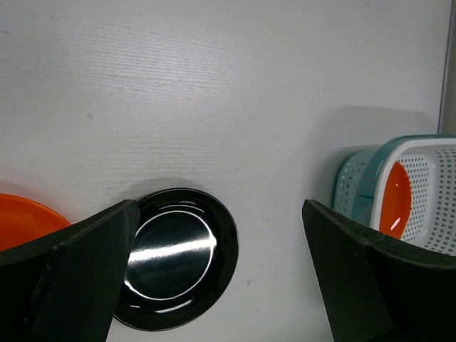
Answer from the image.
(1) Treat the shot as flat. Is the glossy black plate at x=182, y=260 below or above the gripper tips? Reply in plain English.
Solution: The glossy black plate at x=182, y=260 appears below the gripper tips in the shot.
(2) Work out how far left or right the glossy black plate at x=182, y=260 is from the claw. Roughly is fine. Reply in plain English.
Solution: About 45 mm to the left.
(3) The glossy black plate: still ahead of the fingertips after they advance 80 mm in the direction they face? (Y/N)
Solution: N
